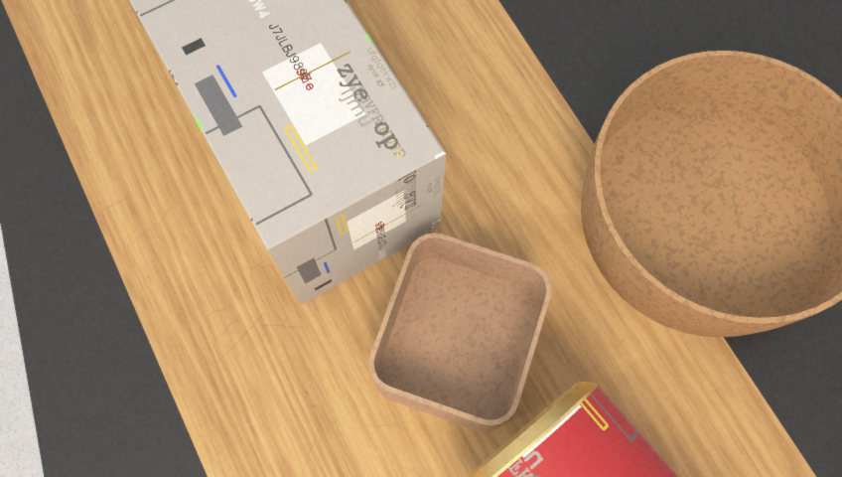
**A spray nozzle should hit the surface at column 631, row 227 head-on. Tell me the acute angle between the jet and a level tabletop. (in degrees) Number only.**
90

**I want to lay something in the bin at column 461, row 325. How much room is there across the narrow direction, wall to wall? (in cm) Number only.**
5

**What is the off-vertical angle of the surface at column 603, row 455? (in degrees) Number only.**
69

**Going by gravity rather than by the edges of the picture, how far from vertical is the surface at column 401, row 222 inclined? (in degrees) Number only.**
0

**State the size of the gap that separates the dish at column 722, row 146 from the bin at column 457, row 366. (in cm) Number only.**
3

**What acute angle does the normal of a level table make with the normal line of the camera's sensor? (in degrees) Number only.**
18

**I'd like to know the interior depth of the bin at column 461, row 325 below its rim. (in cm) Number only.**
3

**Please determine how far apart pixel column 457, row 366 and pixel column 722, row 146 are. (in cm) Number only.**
15

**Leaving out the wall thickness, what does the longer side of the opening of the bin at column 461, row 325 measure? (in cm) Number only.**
6

